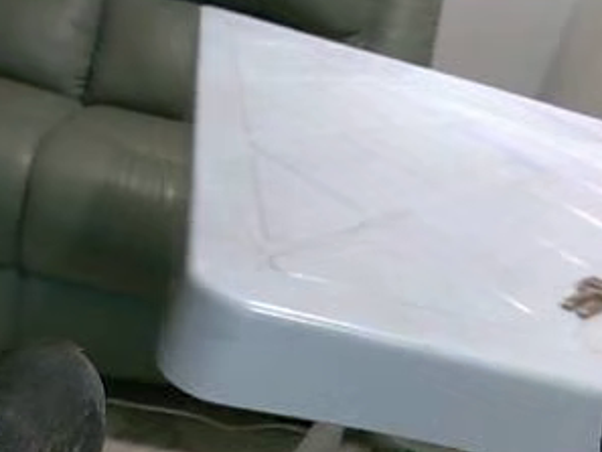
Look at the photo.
**Question:** farther from camera: pixel (556, 329) than pixel (236, 394)? True or false?
**Answer:** true

**Question:** the depth at pixel (292, 57), in inches?
**Answer:** about 31.7 inches

**Question:** How far is pixel (317, 266) from where the picture was taken, in inches?
**Answer:** about 13.9 inches

